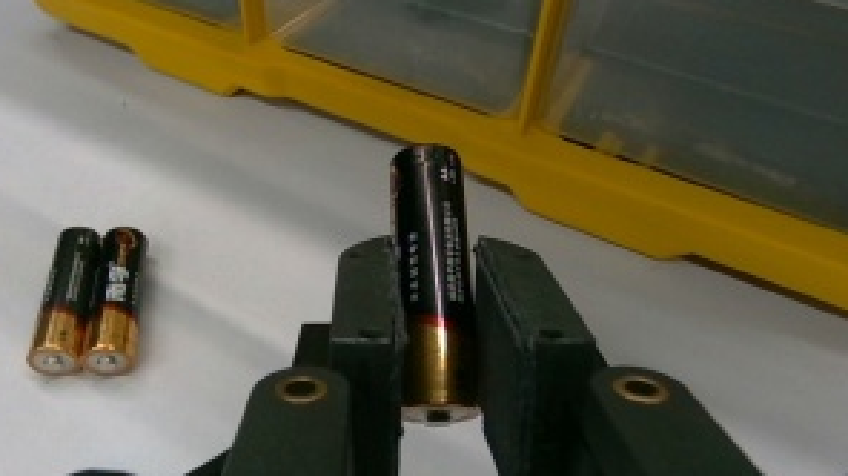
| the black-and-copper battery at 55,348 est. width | 0.5 inches |
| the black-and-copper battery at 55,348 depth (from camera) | 6.7 inches |
